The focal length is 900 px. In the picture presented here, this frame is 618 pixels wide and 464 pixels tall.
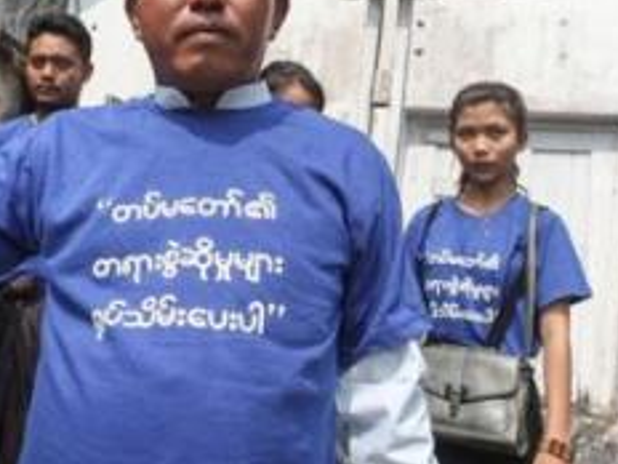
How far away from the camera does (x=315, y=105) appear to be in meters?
3.32

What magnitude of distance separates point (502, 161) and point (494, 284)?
1.31ft

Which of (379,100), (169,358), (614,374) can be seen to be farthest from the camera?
(614,374)

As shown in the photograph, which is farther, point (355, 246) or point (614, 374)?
point (614, 374)

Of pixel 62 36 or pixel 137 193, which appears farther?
pixel 62 36

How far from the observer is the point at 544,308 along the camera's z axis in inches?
118

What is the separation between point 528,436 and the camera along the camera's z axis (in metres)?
2.88

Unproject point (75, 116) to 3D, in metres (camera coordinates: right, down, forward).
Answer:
(-0.39, -0.19, 1.45)

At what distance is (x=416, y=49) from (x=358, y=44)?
406mm

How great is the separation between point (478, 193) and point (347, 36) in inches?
130

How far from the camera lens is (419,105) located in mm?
5968

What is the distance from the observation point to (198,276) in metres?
1.26

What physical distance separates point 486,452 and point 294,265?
1.78 m

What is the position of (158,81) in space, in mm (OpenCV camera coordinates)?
(-251, -251, 1468)

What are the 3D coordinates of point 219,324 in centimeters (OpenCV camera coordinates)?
(-12, 12, 125)

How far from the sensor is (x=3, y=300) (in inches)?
112

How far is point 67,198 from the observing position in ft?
4.42

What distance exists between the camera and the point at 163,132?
4.52 ft

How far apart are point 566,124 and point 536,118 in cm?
18

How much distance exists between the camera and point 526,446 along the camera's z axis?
9.35 ft

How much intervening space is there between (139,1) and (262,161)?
13.8 inches

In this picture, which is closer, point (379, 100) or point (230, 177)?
point (230, 177)

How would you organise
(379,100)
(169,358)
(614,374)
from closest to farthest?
(169,358)
(379,100)
(614,374)
